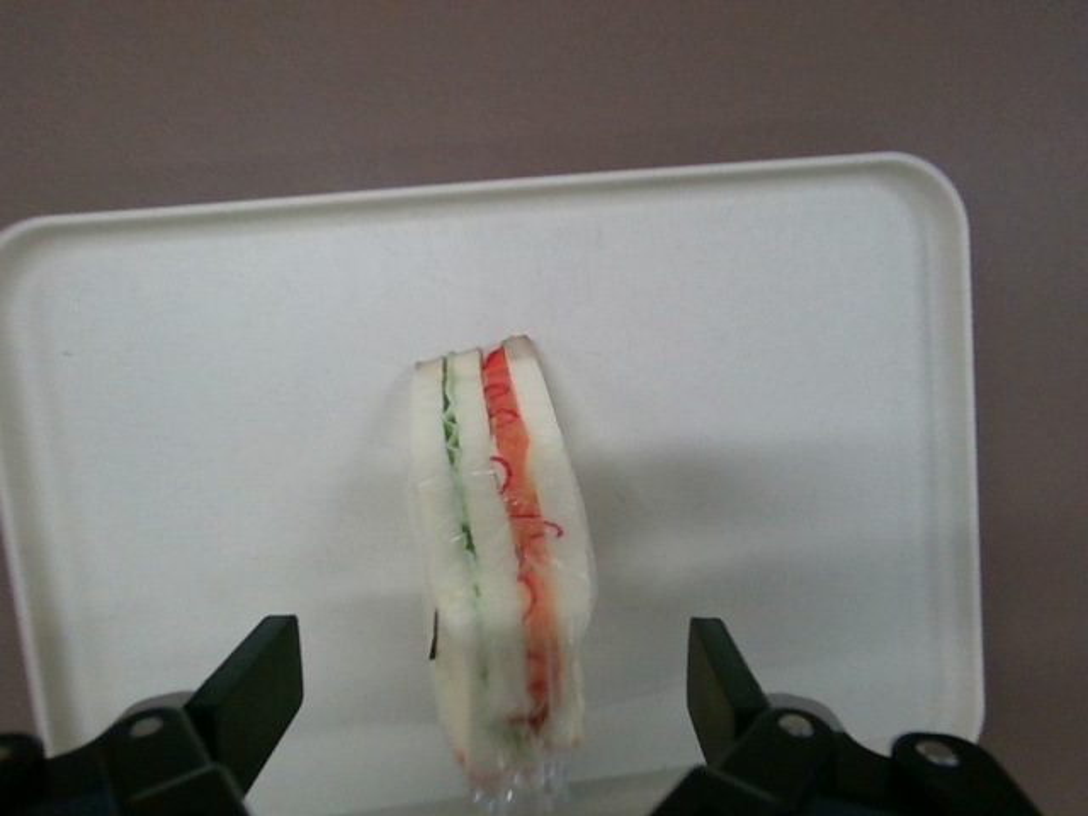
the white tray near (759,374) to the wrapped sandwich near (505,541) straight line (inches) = 5
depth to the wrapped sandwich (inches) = 7
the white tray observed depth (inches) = 11
